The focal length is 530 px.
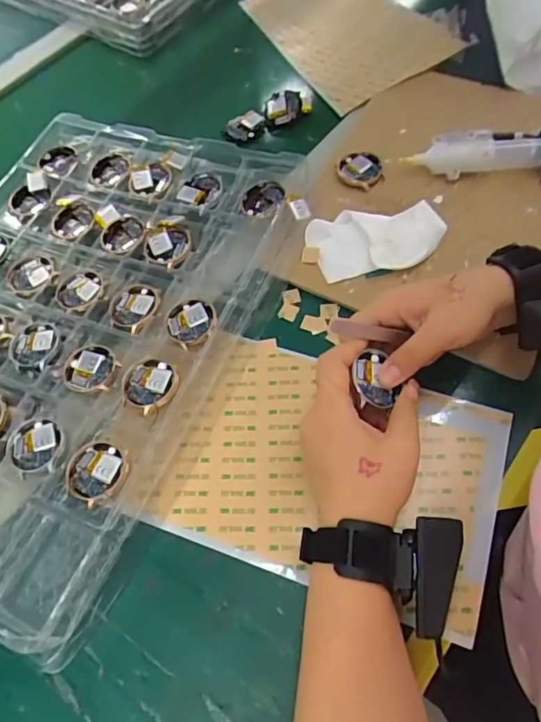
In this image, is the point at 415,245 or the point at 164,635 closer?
the point at 164,635

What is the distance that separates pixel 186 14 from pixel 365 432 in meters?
0.647

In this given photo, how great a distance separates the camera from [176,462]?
40.8cm

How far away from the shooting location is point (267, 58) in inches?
27.05

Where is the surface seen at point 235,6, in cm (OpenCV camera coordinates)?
(-4.9, -49.3, 73.2)

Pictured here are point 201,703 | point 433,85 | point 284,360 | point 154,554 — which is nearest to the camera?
point 201,703

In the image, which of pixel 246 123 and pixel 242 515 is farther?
pixel 246 123

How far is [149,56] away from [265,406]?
0.541 m

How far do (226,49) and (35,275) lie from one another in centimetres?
44.6

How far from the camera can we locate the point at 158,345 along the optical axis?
42.7cm

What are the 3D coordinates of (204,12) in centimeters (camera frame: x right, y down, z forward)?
(-9.1, -48.0, 72.3)

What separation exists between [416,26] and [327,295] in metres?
0.418

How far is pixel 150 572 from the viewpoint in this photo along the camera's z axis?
1.225 feet

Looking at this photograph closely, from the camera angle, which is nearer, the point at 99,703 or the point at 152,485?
the point at 99,703

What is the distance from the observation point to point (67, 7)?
708mm

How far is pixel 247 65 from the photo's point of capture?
69.5cm

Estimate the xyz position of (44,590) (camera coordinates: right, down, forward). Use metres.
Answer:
(-0.156, 0.158, 0.363)

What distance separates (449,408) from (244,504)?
0.177 meters

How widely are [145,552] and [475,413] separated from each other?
0.271m

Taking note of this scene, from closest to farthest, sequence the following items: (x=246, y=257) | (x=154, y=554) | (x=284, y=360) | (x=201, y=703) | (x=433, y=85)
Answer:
1. (x=201, y=703)
2. (x=154, y=554)
3. (x=284, y=360)
4. (x=246, y=257)
5. (x=433, y=85)

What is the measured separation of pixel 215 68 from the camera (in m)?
0.723

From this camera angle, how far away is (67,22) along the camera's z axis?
28.23 inches

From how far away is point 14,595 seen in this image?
36.4cm
